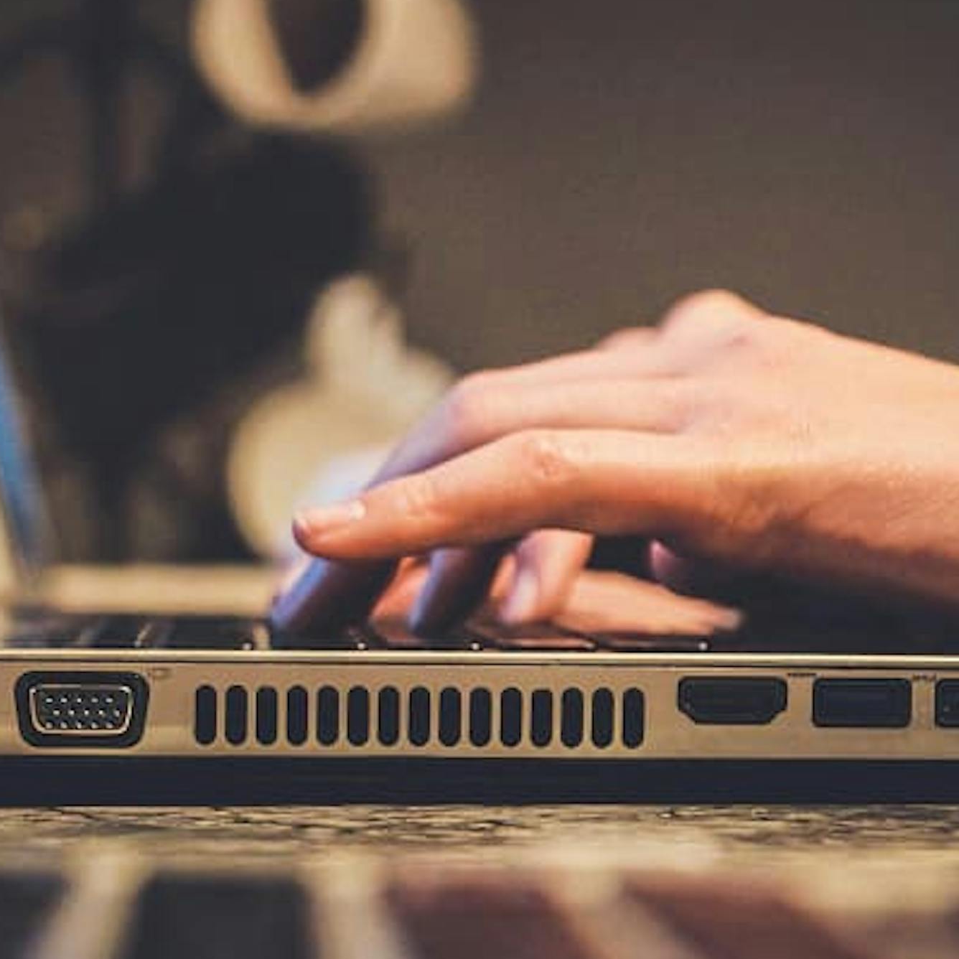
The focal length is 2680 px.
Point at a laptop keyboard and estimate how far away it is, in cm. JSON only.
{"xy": [314, 640], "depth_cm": 43.9}
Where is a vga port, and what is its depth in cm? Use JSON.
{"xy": [82, 709], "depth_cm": 37.6}
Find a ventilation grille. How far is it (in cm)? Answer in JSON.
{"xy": [418, 716], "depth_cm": 37.7}
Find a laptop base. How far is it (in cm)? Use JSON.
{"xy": [461, 780], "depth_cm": 38.1}
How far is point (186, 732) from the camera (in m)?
0.375
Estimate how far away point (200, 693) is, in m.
0.375
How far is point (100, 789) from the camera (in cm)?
38.3
